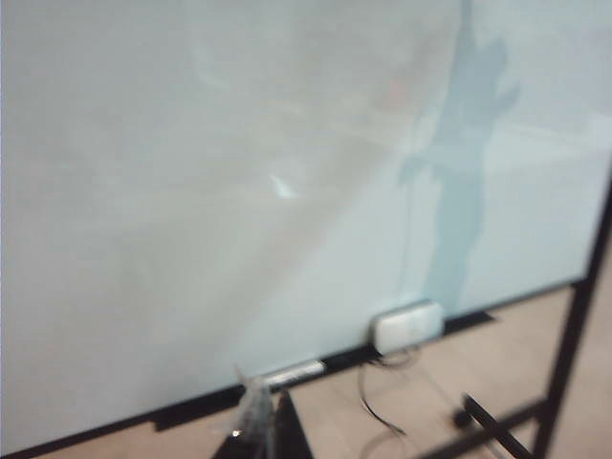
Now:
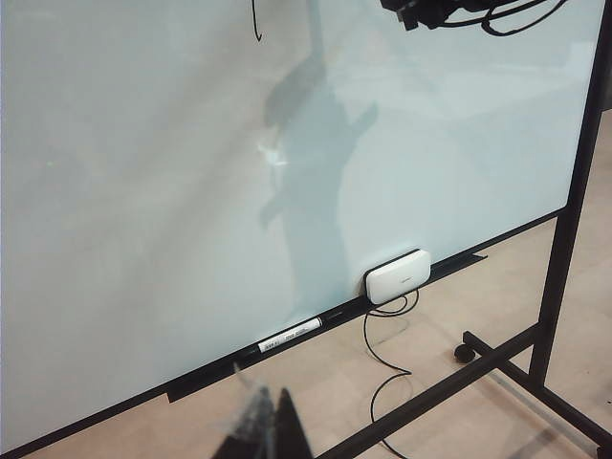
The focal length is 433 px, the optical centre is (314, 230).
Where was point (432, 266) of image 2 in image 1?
[443, 319]
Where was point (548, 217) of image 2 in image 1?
[562, 286]
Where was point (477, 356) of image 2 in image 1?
[475, 422]
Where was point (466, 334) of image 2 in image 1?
[466, 397]
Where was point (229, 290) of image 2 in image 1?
[227, 318]
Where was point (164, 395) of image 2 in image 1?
[147, 425]
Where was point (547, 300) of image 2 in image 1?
[554, 372]
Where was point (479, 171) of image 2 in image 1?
[495, 229]
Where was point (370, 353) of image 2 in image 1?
[364, 405]
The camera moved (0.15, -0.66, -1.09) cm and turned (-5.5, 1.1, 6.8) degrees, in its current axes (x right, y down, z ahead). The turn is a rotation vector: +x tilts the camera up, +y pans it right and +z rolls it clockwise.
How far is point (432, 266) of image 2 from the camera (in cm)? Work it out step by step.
In image 1: (443, 319)
Lens distortion: small
With the camera's turn undone = (443, 319) rotated by (5.5, -1.1, -6.8) degrees = (439, 261)
Disparity in x = 439 - 432 = 7 px, too small to triangulate
Depth ≈ 80.0 cm
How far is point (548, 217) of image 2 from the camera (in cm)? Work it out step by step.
In image 1: (562, 286)
Lens distortion: small
With the camera's turn undone = (562, 286) rotated by (5.5, -1.1, -6.8) degrees = (552, 215)
Disparity in x = 552 - 548 = 4 px, too small to triangulate
Depth ≈ 93.3 cm
